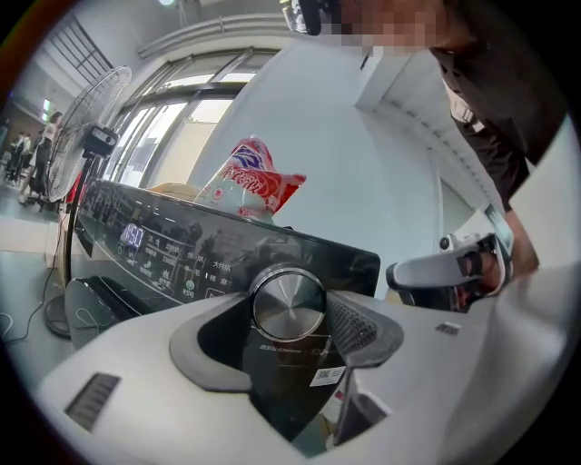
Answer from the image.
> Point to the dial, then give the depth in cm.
(289, 304), 11.0 cm
